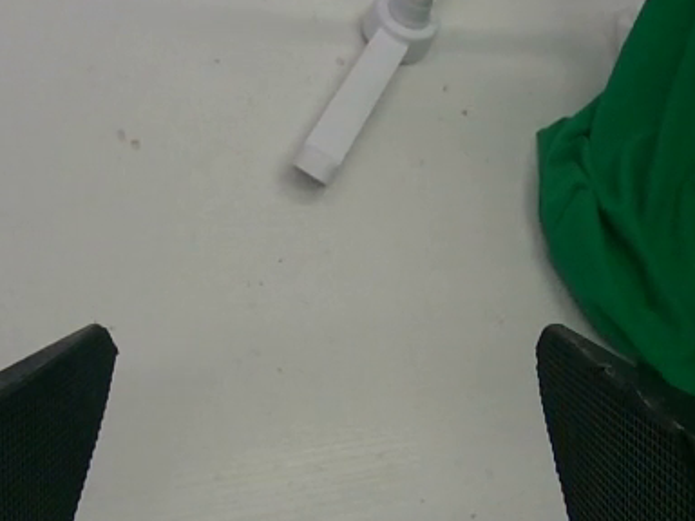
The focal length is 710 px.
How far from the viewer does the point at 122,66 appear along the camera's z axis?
503 millimetres

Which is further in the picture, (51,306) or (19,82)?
(19,82)

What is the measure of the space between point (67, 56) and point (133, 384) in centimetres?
24.3

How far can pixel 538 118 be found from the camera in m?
0.598

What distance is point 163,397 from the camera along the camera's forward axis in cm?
40.7

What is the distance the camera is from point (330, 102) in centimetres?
53.1

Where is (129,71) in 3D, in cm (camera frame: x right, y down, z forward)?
(-15.5, -13.5, 50.3)

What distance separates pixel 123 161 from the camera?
468mm

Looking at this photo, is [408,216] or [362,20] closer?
[408,216]

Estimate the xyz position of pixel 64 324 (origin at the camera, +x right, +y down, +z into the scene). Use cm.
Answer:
(-16.4, 3.7, 40.9)

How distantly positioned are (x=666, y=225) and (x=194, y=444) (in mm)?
338

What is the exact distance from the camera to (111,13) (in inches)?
20.51

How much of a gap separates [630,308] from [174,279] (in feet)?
1.010

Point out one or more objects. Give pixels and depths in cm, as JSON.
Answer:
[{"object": "bare table", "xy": [326, 505], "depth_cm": 40.5}]

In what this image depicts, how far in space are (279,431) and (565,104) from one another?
1.272 ft

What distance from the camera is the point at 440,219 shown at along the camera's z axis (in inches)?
20.48

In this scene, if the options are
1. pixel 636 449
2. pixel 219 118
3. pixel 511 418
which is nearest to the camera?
pixel 636 449

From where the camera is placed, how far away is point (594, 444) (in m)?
0.118
